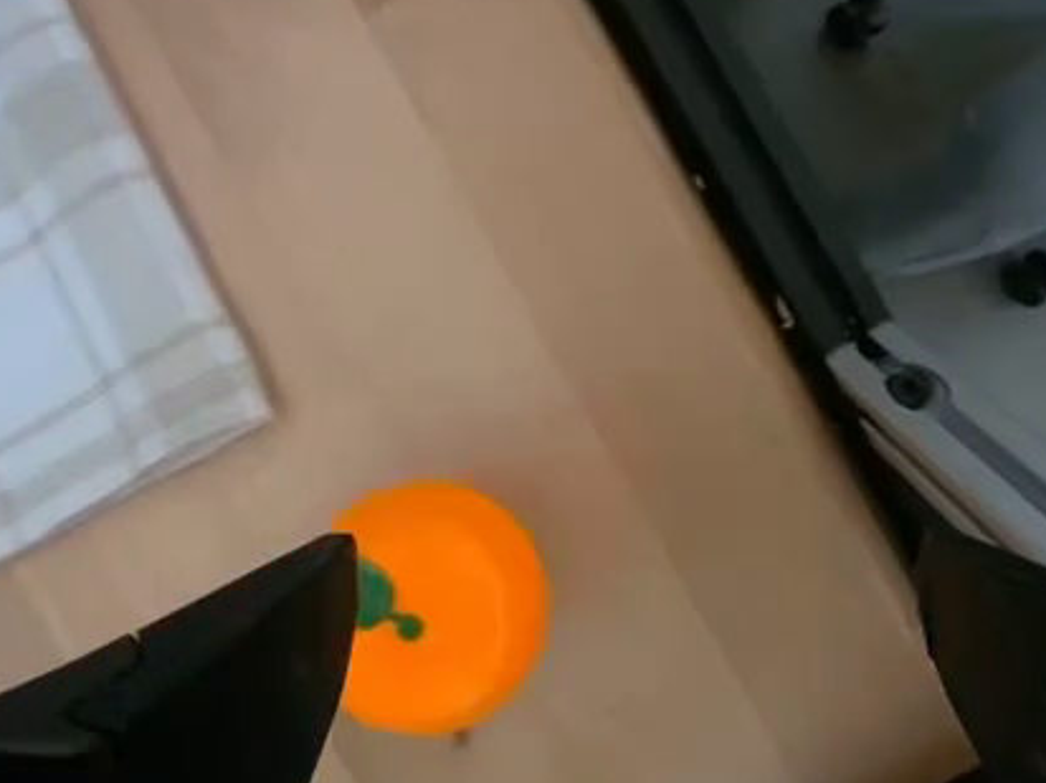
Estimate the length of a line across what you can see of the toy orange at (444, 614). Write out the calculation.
True size ~ 4.6 cm
Edges: (441, 482), (448, 732)
Size in the image = sqrt((448 - 441)**2 + (732 - 482)**2) = 250 px
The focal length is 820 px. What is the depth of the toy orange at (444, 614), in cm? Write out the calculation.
Distance = focal length * true size / size in the image = 820 * 4.6 / 250 = 15.1 cm
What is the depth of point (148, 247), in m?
0.184
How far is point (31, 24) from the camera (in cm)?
18.5
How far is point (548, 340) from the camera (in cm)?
19.0
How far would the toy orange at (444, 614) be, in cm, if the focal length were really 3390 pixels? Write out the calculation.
Distance = focal length * true size / size in the image = 3390 * 4.6 / 250 = 62.4 cm
